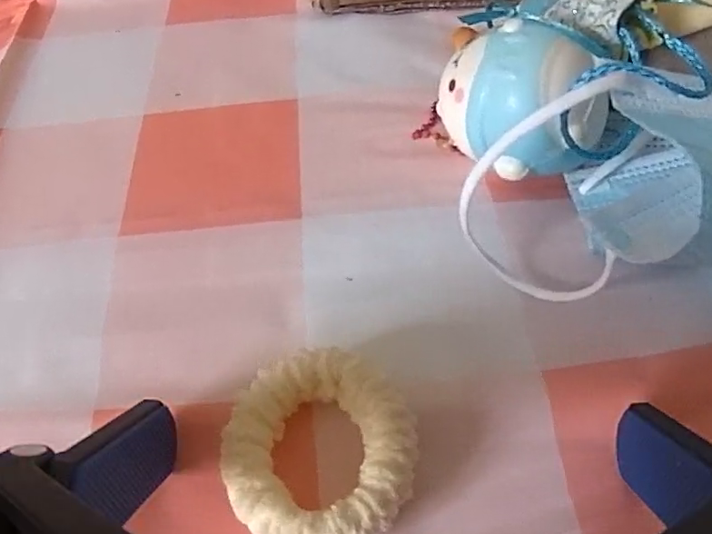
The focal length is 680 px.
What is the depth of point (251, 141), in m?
0.21
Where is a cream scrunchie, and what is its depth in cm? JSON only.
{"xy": [326, 374], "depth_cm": 14.3}
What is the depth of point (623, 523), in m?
0.14
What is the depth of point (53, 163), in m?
0.20
